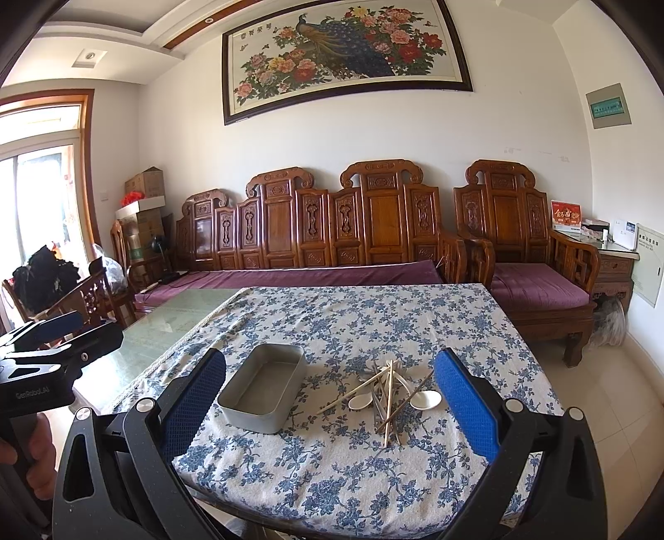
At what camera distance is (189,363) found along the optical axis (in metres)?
0.586

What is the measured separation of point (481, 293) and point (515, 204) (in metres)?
0.963

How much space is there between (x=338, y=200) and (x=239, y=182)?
79.9 cm

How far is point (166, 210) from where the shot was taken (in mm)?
2012

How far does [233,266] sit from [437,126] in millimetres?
1743

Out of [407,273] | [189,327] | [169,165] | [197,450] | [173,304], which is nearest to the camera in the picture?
[197,450]

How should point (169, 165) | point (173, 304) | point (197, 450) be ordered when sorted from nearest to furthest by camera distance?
point (197, 450) < point (173, 304) < point (169, 165)

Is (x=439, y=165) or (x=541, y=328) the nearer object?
(x=541, y=328)

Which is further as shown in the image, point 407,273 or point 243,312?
point 407,273

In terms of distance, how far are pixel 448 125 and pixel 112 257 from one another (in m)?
2.788

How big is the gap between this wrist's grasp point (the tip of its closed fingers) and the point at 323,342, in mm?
532

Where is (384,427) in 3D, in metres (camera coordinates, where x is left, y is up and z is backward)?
(-0.089, -0.246, -0.372)

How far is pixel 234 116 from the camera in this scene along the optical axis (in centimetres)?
156.2

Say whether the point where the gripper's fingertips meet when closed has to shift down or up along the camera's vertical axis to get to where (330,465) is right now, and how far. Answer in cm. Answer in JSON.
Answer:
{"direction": "down", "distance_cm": 24.3}

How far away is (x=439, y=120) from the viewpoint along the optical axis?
1.287 meters

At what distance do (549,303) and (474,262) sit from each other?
0.420 m

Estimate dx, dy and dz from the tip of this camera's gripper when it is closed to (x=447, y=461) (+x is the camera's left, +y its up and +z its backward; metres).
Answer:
(-0.174, -0.234, -0.152)

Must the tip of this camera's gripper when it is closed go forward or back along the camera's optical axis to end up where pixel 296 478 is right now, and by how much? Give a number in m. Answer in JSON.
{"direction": "forward", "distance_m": 0.162}

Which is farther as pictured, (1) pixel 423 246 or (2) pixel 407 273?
(1) pixel 423 246

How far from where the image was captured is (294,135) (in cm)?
154.9

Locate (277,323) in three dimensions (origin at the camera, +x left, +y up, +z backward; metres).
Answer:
(0.161, -0.131, -0.761)

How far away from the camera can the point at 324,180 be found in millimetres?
1616

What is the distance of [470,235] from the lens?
3.716 feet

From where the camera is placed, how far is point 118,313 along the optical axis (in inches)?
55.37

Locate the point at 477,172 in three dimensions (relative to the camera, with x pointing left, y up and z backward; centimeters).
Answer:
(-91.6, 67.2, -130.4)

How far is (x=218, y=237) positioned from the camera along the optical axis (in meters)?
1.856

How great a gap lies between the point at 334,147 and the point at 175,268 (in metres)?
1.634
